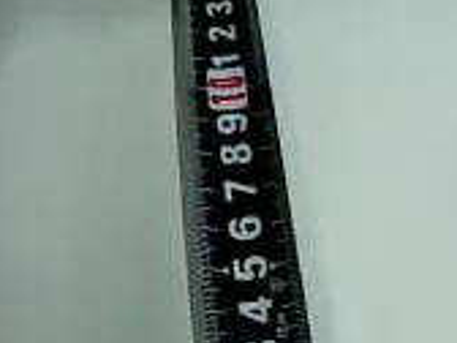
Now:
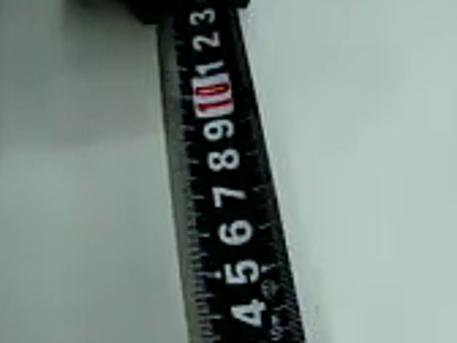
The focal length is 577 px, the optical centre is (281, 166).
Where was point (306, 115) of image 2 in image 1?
[299, 8]
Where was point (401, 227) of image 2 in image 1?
[379, 101]
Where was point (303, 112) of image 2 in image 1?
[296, 6]
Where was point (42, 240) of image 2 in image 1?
[54, 104]
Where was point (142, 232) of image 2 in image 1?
[146, 97]
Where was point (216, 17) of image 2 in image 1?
out of view
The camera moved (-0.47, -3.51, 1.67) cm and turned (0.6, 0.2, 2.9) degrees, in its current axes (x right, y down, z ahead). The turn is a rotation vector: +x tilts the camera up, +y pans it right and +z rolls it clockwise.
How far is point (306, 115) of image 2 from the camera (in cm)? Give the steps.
In image 1: (299, 8)
Lens distortion: too large to triangulate
Depth ≈ 16.7 cm
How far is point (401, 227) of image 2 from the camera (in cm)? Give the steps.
In image 1: (379, 101)
Lens distortion: small
Corrected for the turn = (379, 101) rotated by (-0.6, -0.2, -2.9) degrees = (374, 102)
Shift in y = 102 − 227 = -125 px
Pixels from centre = 102 − 166 = -64 px
Depth = (focal length × move down − pixels from centre × move ahead) / shift = (577 × (-3.51) − (-64) × 1.67) / (-125) = (-2025.27 − (-106.88)) / (-125) = -1918.39 / (-125) = 15.3 cm
